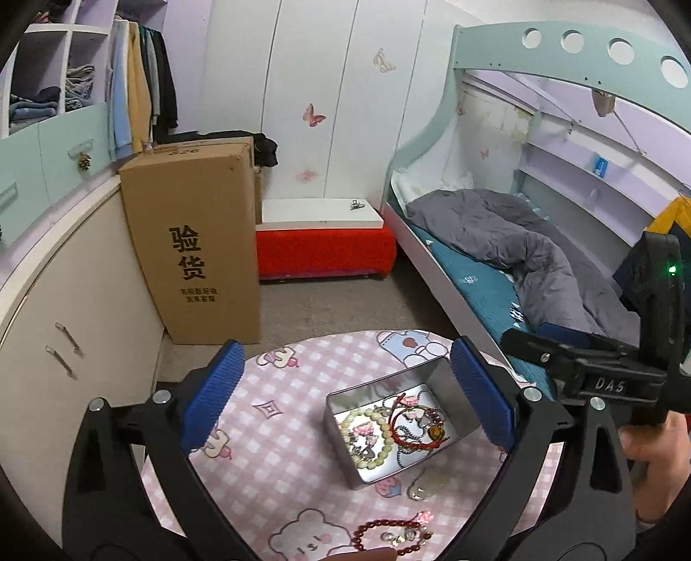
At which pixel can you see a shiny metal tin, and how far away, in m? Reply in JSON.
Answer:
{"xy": [371, 388], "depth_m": 0.244}

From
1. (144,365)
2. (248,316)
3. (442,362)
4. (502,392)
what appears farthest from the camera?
(248,316)

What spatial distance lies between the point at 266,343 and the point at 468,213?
3.931ft

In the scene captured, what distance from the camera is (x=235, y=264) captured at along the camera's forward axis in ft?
2.871

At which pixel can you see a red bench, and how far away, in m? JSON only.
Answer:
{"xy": [324, 250], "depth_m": 1.338}

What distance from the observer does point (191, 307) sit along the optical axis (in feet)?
2.993

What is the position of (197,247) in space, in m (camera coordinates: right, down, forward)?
(-0.497, -0.062, 0.784)

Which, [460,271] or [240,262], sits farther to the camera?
[460,271]

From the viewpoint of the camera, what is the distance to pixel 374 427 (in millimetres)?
253

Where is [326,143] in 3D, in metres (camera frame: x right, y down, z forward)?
(-0.115, -0.677, 1.349)

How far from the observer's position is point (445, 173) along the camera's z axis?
1.609 m

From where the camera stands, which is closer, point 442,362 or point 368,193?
point 442,362

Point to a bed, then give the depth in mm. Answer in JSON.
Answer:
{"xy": [496, 258], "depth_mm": 1063}

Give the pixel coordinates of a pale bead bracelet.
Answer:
[367, 436]

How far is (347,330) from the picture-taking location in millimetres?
1267

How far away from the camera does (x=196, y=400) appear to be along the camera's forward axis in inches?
2.65

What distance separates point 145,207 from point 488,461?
3.246 feet

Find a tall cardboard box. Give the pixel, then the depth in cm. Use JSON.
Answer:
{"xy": [194, 241], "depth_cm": 76.6}

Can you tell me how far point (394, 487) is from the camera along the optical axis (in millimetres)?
199

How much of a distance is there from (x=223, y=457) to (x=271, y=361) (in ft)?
0.456

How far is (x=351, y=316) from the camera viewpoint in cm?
133.9

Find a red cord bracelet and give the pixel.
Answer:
(410, 427)

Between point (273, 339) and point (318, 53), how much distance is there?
1.430m
